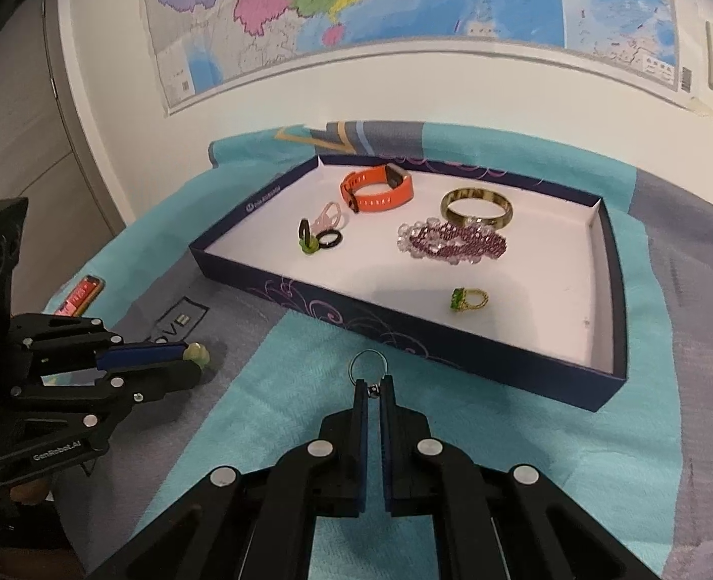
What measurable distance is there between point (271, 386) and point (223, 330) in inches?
2.46

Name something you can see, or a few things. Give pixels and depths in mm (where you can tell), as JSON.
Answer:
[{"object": "dark blue tray", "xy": [470, 354], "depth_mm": 130}, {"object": "thin silver ring", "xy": [368, 363]}, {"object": "green-stone ring", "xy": [465, 300]}, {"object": "stone ring", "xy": [198, 353]}]

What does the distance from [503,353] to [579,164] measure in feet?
0.88

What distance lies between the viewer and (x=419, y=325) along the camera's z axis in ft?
0.45

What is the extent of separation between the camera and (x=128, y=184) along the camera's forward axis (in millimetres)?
949

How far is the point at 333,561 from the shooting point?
8.8 cm

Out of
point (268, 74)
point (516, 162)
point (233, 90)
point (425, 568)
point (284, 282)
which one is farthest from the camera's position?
point (233, 90)

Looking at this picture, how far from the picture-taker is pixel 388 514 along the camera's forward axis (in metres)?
0.10

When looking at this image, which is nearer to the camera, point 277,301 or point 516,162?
point 277,301

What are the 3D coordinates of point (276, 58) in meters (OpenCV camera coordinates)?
(-0.122, -0.347, 0.360)

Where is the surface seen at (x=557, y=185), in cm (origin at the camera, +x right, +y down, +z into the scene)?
(16.8, -9.2, 21.2)

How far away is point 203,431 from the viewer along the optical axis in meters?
0.14

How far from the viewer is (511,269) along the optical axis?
18.8 centimetres

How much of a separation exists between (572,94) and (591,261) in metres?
0.19

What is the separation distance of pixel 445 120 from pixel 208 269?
30.1 centimetres

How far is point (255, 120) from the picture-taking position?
462 mm

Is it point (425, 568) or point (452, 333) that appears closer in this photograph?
point (425, 568)

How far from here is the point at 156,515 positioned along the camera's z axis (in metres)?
0.10
